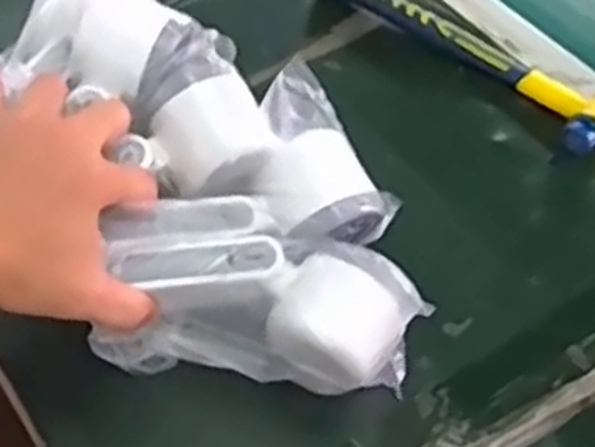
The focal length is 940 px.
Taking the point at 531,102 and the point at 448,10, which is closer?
the point at 531,102

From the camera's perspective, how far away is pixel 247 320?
495mm

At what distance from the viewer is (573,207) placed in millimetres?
590

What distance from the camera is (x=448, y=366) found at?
0.515 metres

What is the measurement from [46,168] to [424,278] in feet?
0.777

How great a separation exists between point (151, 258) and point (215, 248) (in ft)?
0.106

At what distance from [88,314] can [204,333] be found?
7.9 cm

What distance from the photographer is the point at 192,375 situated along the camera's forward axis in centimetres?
58.4

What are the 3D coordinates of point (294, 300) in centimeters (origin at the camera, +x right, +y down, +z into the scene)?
(-0.2, 3.8, 46.3)

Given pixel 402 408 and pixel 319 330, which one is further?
pixel 402 408

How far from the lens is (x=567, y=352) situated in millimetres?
524

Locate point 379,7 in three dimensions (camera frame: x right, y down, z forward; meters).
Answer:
(0.057, -0.154, 0.696)

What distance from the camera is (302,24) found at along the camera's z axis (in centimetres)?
70.3

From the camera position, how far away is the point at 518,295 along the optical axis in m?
0.551

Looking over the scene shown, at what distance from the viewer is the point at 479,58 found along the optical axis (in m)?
0.655

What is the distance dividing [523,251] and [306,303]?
0.171 meters

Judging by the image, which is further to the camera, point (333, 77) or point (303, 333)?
point (333, 77)

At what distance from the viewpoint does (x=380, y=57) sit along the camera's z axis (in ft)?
2.229

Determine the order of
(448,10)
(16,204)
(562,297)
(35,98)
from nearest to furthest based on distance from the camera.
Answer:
(16,204), (35,98), (562,297), (448,10)

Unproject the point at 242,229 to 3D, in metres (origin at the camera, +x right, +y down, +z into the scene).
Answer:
(-0.028, 0.003, 0.470)

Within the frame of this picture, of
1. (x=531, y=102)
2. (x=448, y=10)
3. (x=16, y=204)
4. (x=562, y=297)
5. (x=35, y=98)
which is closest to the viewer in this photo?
(x=16, y=204)

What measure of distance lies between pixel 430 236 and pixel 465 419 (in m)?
0.123

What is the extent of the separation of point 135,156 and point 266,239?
7.9cm
